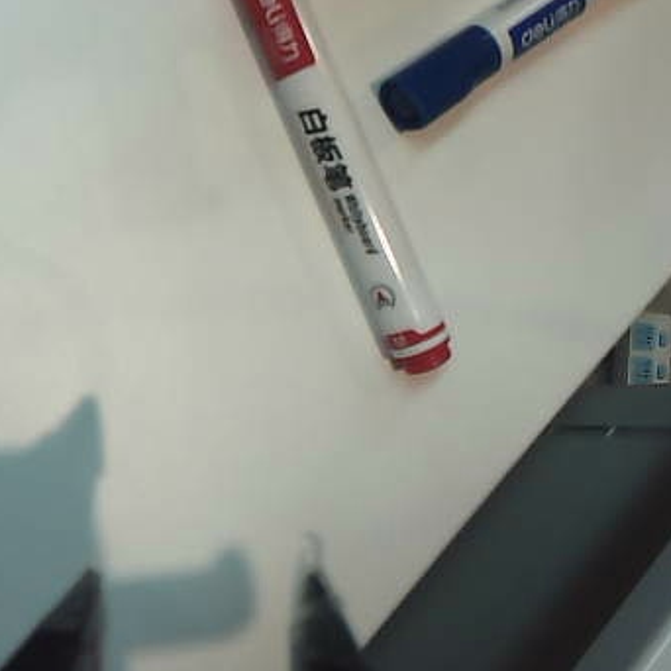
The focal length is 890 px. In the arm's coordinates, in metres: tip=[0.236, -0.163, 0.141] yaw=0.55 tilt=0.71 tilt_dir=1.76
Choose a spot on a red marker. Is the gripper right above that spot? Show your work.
Red marker: pixel (314, 93)
Where the gripper would land: (97, 486)
Gap right in the picture ≈ 0.044 m
Gap up in the picture ≈ 0.094 m
Picture right, in the arm's axes = (cos(yaw), sin(yaw)) = (cos(0.55), sin(0.55)) = (0.853, 0.523)
Picture up, in the arm's axes = (-sin(yaw), cos(yaw)) = (-0.523, 0.853)
Move = gap right × picture right + gap up × picture up = 0.044 × (0.853, 0.523) + 0.094 × (-0.523, 0.853) = (-0.012, 0.103) m
New position = tip + move = (0.236, -0.163) + (-0.012, 0.103) = (0.224, -0.060) m
Distance to move = √((-0.012)² + 0.103²) = 0.104 m
Lined up (within 0.02 m)? 0.104 ≥ 0.02, so no
